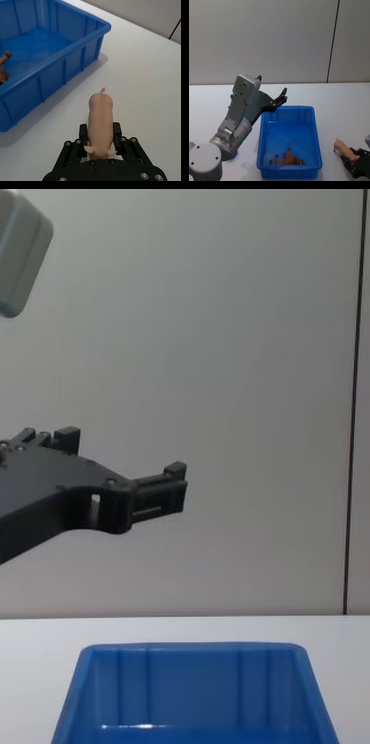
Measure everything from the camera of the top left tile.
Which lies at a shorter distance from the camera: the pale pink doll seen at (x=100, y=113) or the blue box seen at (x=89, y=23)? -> pale pink doll
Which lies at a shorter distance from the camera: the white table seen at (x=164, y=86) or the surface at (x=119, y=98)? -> surface at (x=119, y=98)
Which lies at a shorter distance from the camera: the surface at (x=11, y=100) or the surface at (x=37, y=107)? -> surface at (x=11, y=100)
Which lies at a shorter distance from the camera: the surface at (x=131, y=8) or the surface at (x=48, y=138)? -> surface at (x=48, y=138)
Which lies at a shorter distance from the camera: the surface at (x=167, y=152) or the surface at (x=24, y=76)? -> surface at (x=24, y=76)
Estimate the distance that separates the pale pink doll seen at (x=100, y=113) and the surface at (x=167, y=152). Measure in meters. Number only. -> 0.114
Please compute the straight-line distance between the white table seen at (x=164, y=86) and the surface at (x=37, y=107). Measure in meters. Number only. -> 0.230
